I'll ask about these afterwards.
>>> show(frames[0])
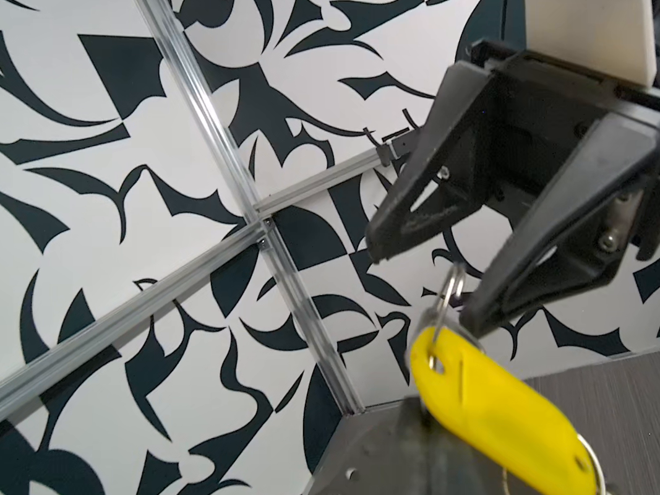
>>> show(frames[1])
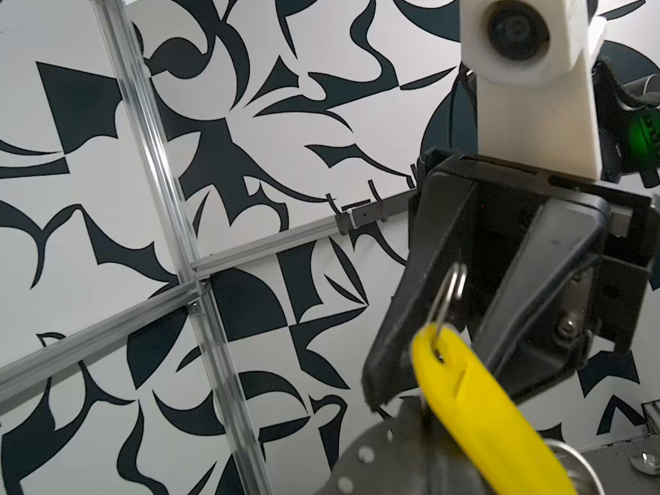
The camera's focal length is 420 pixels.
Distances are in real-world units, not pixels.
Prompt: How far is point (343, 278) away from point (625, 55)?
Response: Approximately 60.7 centimeters

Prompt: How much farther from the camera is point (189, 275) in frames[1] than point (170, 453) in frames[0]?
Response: 17.9 centimeters

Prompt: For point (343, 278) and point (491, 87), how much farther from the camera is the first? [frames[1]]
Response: Approximately 64.6 centimeters

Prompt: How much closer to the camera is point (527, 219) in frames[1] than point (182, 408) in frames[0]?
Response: 57.0 centimeters

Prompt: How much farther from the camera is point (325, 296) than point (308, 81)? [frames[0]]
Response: Approximately 16.6 centimeters

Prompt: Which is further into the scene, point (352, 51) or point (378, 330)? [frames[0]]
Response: Point (378, 330)

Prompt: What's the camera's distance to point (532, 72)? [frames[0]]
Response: Approximately 14.5 centimeters

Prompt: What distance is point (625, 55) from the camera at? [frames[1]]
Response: Approximately 55.9 centimeters

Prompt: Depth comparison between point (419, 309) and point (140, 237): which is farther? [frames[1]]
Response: Point (140, 237)

